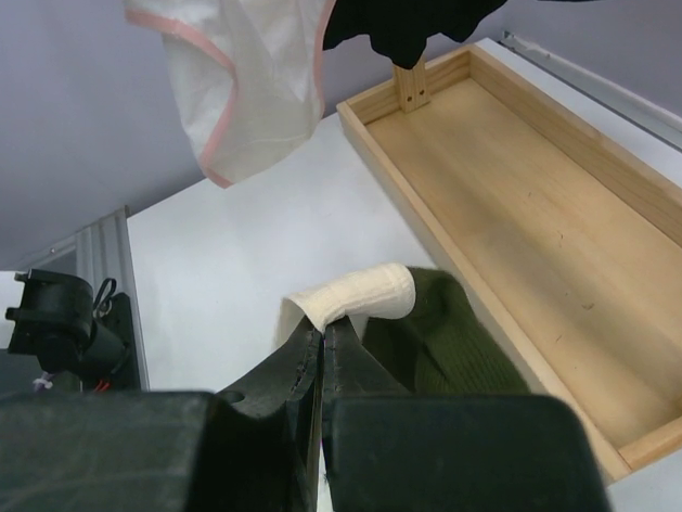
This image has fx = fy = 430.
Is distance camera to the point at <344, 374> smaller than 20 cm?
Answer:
Yes.
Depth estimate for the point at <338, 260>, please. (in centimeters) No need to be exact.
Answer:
55 cm.
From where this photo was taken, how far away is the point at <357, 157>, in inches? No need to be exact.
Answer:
26 in.
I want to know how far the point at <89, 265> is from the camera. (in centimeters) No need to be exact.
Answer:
66 cm.
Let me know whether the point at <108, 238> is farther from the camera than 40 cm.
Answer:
Yes.
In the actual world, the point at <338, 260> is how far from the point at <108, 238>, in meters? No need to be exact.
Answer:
0.40 m.
